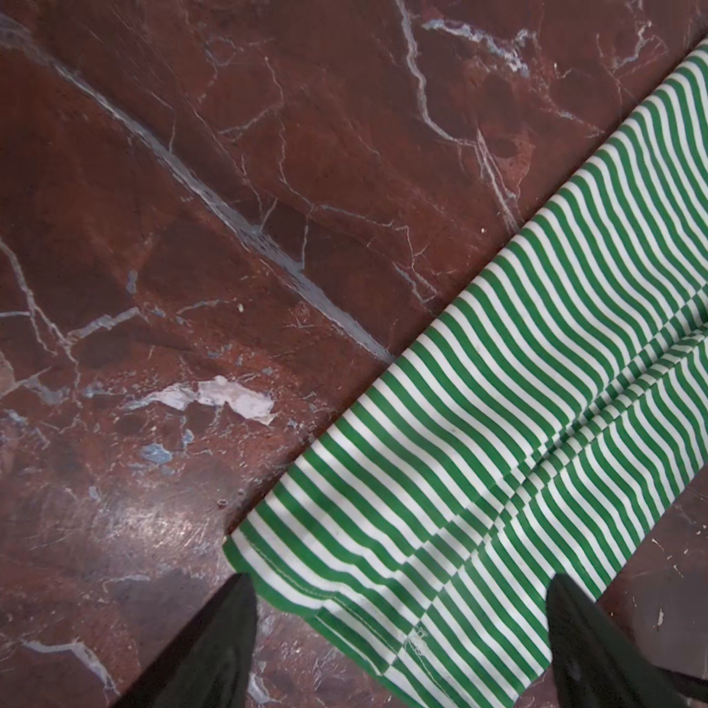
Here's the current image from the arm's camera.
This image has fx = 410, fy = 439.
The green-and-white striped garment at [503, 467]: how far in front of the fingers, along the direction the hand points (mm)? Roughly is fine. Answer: around 98 mm
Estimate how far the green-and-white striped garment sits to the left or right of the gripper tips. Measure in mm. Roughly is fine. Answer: 50 mm right
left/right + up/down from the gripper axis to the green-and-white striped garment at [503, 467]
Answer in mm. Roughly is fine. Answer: 50 mm right, 45 mm down
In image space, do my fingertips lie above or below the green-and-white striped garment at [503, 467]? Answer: below
